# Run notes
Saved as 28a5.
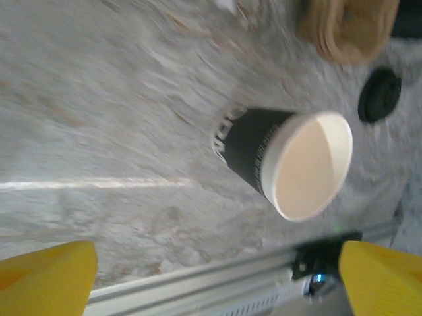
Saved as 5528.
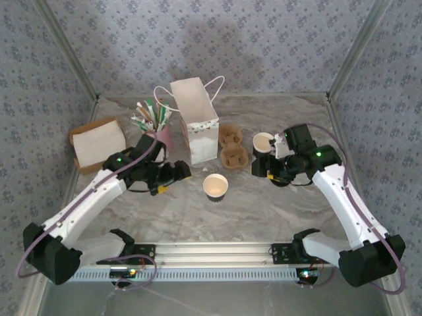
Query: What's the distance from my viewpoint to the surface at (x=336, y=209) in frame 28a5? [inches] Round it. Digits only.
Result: 18
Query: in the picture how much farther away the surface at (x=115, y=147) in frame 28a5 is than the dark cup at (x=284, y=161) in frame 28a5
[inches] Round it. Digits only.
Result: 2
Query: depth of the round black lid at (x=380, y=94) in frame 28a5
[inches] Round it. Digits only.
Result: 15
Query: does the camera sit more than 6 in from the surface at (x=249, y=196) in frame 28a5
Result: Yes.
